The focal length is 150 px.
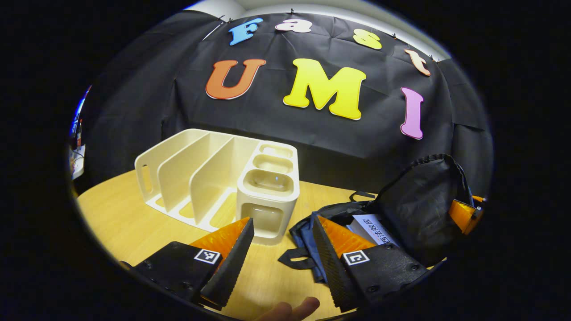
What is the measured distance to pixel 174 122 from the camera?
0.61m

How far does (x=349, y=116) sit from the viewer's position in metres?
0.52

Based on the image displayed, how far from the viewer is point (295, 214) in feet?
1.20

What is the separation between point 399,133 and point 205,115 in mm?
938

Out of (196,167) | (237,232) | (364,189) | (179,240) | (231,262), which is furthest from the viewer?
(364,189)

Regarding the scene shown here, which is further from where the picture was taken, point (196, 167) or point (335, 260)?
point (196, 167)

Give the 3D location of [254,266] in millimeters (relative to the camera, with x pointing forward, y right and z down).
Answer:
(190, -58, 220)

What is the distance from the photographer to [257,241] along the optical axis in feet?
0.80

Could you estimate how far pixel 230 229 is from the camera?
10.5 centimetres

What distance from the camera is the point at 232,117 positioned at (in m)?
0.59

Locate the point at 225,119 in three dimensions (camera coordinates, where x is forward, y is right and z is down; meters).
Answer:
(0.597, -0.283, -0.232)

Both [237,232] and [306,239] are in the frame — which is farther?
[306,239]

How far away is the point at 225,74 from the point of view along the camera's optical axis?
541 millimetres

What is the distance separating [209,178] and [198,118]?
1.678 ft

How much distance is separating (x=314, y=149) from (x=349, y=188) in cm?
27.4

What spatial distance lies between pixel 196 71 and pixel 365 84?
2.928 feet

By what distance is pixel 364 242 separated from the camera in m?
0.08

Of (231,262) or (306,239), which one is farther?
(306,239)

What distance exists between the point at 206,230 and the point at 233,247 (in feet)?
0.71

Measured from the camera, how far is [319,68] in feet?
1.62

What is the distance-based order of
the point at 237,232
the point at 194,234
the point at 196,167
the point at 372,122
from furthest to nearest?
the point at 372,122, the point at 196,167, the point at 194,234, the point at 237,232

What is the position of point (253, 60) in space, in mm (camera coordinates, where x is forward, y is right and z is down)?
(521, -159, -586)

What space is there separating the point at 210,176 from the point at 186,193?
0.382 feet
